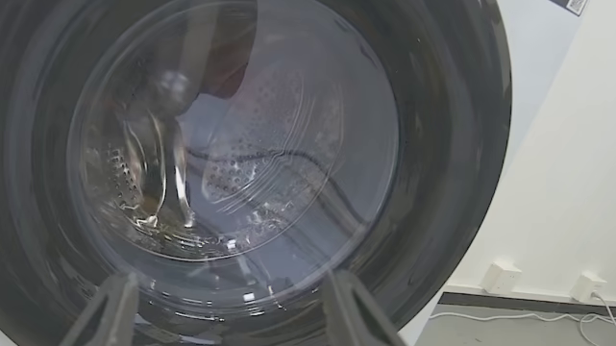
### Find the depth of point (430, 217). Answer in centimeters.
approx. 46.8cm

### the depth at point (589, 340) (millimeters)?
approx. 1295mm

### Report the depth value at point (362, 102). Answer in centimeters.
approx. 43.7cm

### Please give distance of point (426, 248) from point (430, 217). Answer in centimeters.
approx. 3.3cm

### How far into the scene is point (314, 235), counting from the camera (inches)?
approx. 19.0in

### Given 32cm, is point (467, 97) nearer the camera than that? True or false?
false

